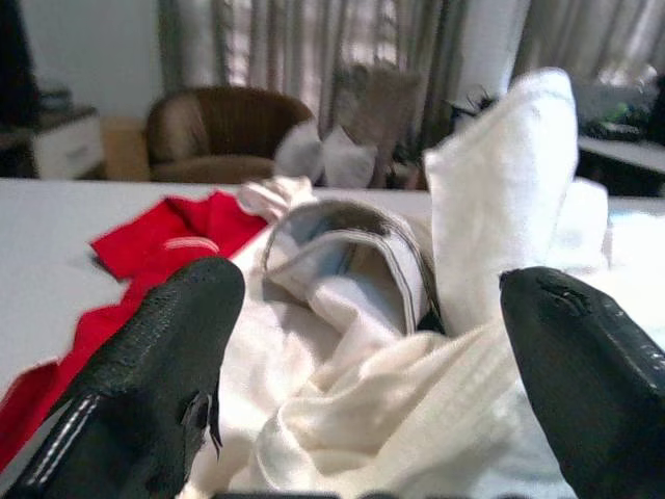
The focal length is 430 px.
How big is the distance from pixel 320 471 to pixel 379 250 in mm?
88

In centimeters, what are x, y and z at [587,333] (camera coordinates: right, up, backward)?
(4.2, -1.3, -7.1)

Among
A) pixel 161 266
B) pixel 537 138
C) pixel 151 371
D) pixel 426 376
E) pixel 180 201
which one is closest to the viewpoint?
pixel 151 371

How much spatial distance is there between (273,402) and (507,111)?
0.159 m

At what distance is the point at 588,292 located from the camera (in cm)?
7.8

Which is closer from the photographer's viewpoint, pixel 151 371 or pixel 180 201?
pixel 151 371

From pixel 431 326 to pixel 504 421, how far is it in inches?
3.42

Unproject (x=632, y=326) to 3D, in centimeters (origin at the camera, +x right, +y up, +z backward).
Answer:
(4.9, -1.2, -7.0)

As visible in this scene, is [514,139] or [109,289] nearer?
[514,139]

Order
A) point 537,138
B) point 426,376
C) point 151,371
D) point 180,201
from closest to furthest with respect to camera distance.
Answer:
point 151,371
point 426,376
point 537,138
point 180,201

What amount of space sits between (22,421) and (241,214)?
230 mm

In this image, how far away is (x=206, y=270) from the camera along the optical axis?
0.089 metres

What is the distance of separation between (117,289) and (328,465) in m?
0.303

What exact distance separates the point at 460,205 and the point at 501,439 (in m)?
0.116

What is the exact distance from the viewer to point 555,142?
0.178 metres

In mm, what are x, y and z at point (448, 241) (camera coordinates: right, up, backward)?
(51, 5, -196)

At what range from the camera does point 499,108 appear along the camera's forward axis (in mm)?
194

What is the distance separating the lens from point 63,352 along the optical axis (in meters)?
0.294

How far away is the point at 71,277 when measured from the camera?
380 millimetres

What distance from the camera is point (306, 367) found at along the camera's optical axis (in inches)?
7.27

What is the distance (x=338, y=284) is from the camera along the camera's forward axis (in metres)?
0.192

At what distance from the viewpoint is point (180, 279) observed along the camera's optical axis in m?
0.085

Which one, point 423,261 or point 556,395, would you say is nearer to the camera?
point 556,395
